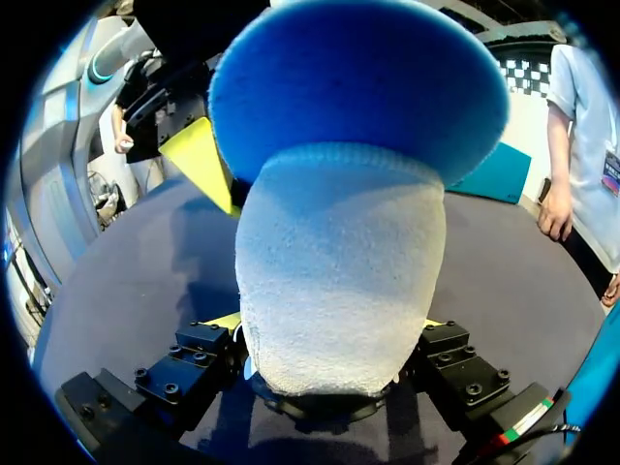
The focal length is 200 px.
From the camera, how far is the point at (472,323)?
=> 0.125 meters
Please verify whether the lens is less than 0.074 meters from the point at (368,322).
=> Yes
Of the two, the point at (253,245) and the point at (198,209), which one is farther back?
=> The point at (198,209)
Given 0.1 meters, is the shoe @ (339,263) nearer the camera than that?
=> Yes
